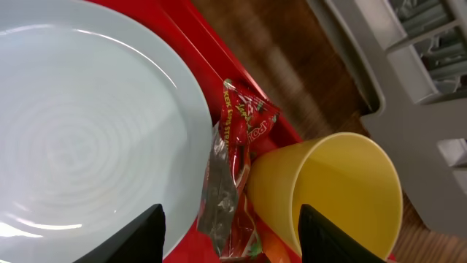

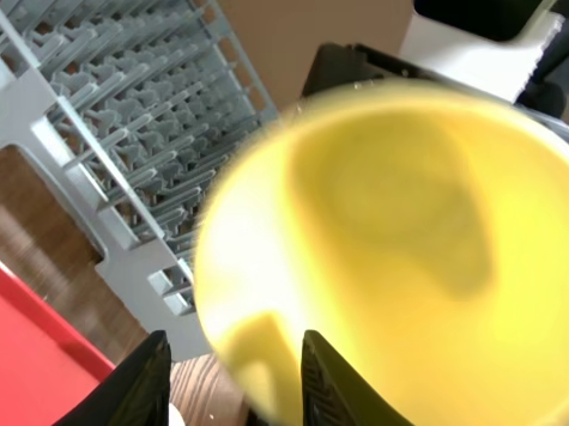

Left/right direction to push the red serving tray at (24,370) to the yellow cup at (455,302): right.
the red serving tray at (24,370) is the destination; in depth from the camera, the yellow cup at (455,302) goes farther
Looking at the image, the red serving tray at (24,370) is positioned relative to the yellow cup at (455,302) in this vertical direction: down.
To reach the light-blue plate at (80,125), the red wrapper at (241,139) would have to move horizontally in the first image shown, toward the left.
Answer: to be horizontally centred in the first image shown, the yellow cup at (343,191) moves left.
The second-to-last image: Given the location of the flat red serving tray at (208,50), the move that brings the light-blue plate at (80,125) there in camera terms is 0.085 m right, 0.059 m up and 0.024 m forward.
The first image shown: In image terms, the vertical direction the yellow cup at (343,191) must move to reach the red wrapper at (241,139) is up.
